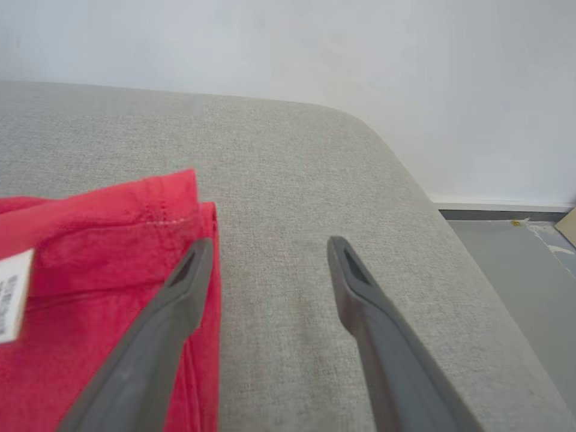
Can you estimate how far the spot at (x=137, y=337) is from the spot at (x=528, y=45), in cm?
Close to 67.5cm.

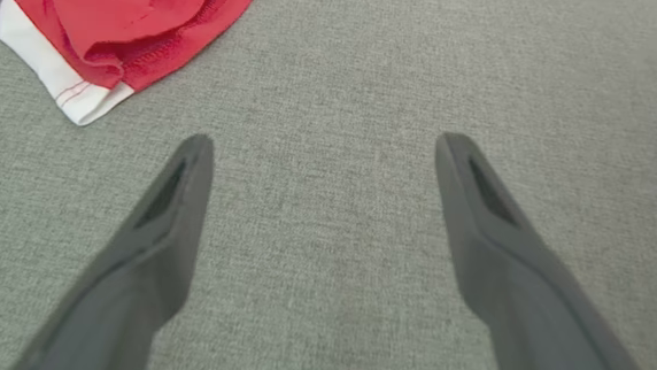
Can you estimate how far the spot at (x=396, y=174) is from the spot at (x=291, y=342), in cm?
Close to 7.6cm.

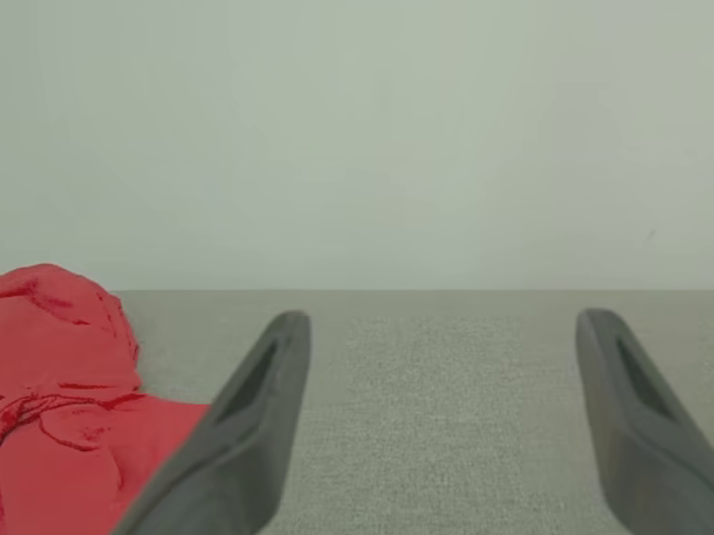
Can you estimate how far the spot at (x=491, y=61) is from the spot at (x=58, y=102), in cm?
Close to 38.5cm.

